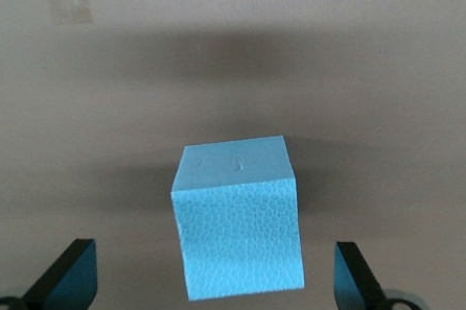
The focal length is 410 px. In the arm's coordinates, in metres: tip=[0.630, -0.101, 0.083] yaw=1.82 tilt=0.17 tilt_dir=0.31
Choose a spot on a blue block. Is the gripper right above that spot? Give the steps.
Blue block: at (233, 190)
Where the gripper would land: (220, 206)
Gap right in the picture ~ 0.006 m
Gap up in the picture ~ 0.008 m
Picture right, in the arm's axes = (cos(yaw), sin(yaw)) = (cos(1.82), sin(1.82)) = (-0.247, 0.969)
Picture up, in the arm's axes = (-sin(yaw), cos(yaw)) = (-0.969, -0.247)
Move = gap right * picture right + gap up * picture up = 0.006 * (-0.247, 0.969) + 0.008 * (-0.969, -0.247) = (-0.009, 0.004) m
Goal = tip + move = (0.630, -0.101) + (-0.009, 0.004) = (0.621, -0.097) m
Distance to move = sqrt((-0.009)**2 + 0.004**2) = 0.010 m
Lined up (within 0.02 m)? 0.010 < 0.02, so yes
